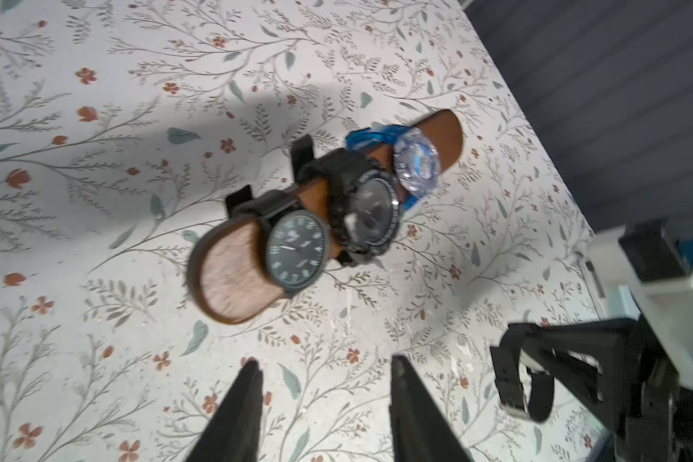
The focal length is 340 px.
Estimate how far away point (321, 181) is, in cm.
19.7
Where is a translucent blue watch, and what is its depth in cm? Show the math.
Location: (416, 154)
Edge pixels: (373, 127), (432, 190)
Apparent size = sqrt((432 - 373)**2 + (190 - 127)**2) = 86 px
Physical size ~ 5.8 cm
Depth = focal length * physical size / apparent size = 340 * 5.8 / 86 = 22.9 cm
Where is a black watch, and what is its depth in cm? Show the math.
Location: (362, 184)
Edge pixels: (332, 151), (384, 252)
Apparent size = sqrt((384 - 332)**2 + (252 - 151)**2) = 114 px
Physical size ~ 6.4 cm
Depth = focal length * physical size / apparent size = 340 * 6.4 / 114 = 19.1 cm
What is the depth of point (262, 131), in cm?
38.5
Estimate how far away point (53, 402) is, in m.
0.228
